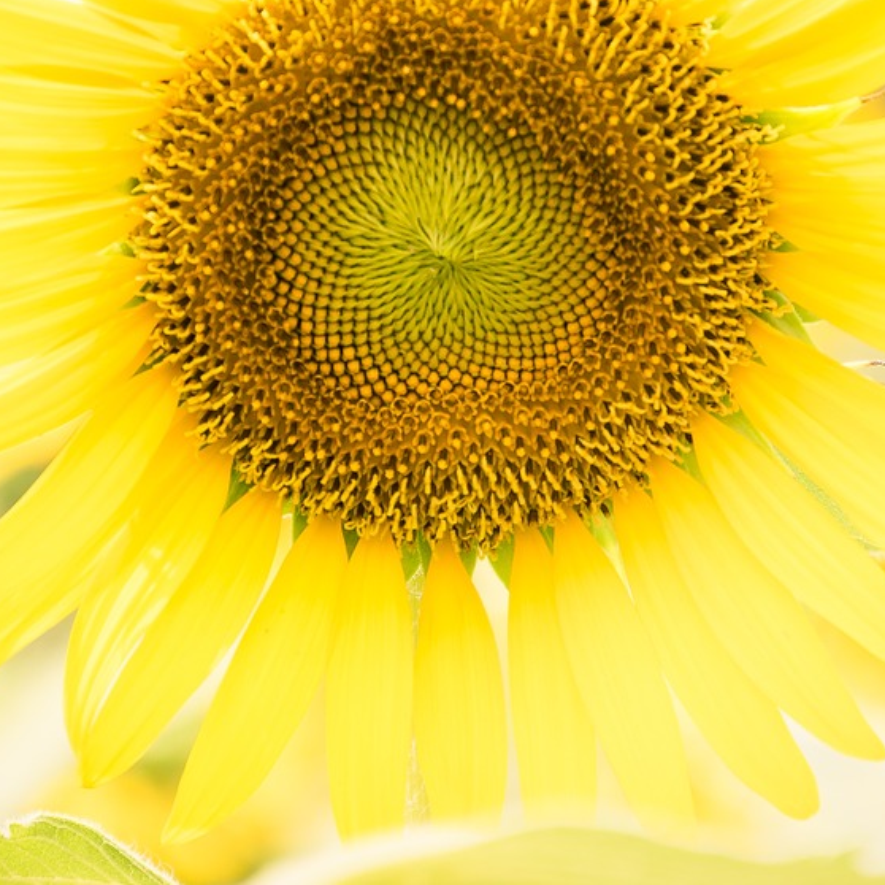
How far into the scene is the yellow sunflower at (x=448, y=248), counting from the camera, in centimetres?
Its depth is about 32.9 centimetres.
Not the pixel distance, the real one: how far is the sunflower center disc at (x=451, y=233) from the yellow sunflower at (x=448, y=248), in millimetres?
Best guess: 2 millimetres.
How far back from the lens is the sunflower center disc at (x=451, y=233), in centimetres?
Around 33.0 centimetres.
